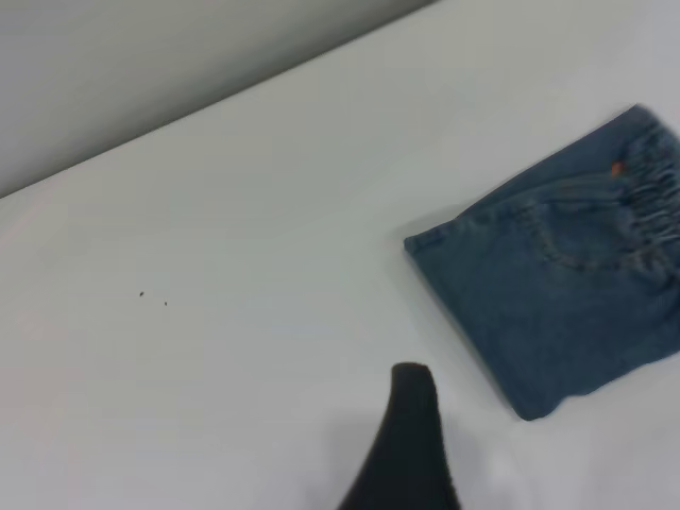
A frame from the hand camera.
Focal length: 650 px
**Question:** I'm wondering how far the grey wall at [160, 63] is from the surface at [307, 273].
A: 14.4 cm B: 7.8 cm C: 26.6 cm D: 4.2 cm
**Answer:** C: 26.6 cm

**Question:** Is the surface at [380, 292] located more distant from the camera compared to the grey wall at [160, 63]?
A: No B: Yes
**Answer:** A: No

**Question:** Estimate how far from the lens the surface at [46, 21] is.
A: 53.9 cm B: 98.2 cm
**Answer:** A: 53.9 cm

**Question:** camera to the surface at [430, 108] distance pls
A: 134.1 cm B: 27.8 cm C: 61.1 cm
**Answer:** C: 61.1 cm

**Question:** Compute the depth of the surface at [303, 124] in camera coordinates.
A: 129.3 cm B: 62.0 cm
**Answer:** B: 62.0 cm

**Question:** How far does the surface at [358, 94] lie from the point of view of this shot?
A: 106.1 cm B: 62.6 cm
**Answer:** B: 62.6 cm

